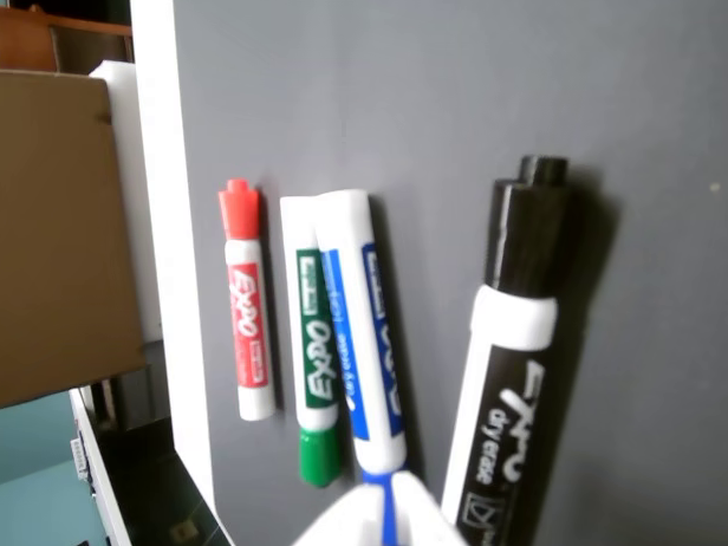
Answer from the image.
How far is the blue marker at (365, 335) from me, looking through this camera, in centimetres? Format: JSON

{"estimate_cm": 13.3}

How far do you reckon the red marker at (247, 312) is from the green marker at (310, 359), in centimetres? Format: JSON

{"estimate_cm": 6.3}

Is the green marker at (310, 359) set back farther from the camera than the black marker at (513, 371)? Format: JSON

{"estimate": true}

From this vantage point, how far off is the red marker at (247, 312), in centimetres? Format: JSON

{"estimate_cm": 21.0}

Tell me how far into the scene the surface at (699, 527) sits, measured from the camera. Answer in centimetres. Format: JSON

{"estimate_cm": 7.9}

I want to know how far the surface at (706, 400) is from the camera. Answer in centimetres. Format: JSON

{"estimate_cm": 7.6}

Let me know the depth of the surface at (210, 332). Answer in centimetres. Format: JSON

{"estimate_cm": 30.9}

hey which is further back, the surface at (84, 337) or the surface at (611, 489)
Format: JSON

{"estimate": "surface at (84, 337)"}

